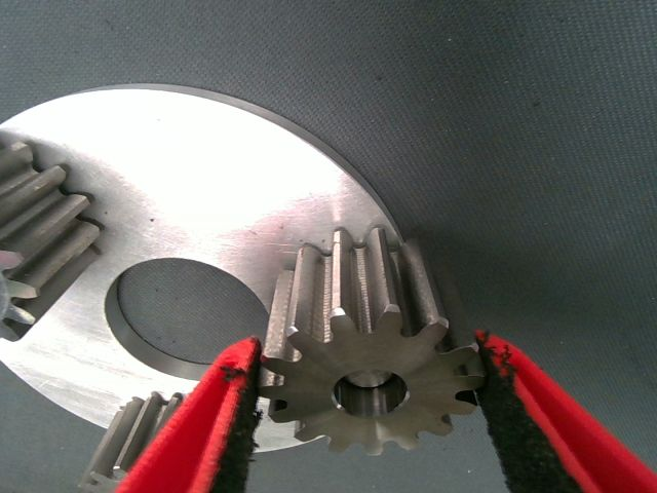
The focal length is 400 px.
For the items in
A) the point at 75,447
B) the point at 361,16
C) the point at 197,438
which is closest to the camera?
the point at 197,438

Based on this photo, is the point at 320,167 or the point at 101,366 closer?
the point at 320,167

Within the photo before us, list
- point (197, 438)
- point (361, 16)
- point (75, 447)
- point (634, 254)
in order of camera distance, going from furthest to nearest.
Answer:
1. point (75, 447)
2. point (634, 254)
3. point (361, 16)
4. point (197, 438)

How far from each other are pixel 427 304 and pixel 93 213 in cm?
8.6

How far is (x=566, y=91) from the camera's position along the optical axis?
0.302 feet

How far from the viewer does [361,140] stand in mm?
98

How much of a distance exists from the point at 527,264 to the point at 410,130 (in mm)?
55

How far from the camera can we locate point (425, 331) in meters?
0.074

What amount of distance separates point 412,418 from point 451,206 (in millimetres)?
55

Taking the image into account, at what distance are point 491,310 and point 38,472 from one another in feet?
0.704

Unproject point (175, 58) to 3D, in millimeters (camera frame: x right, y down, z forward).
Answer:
(-36, -41, 88)

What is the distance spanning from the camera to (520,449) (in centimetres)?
7.1

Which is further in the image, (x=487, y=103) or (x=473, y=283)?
(x=473, y=283)

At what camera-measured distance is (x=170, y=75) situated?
0.295 ft

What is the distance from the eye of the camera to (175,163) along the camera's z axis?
94 mm

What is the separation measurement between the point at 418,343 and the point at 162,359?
0.099 m

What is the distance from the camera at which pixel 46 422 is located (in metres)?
0.161

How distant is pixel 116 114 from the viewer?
0.088 metres

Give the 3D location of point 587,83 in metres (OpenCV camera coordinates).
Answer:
(0.059, -0.037, 0.091)

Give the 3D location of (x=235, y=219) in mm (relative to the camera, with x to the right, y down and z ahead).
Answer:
(-26, -5, 101)

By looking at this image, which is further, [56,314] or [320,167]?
[56,314]

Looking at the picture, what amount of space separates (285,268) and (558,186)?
0.252ft

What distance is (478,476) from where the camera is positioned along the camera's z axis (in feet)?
0.580
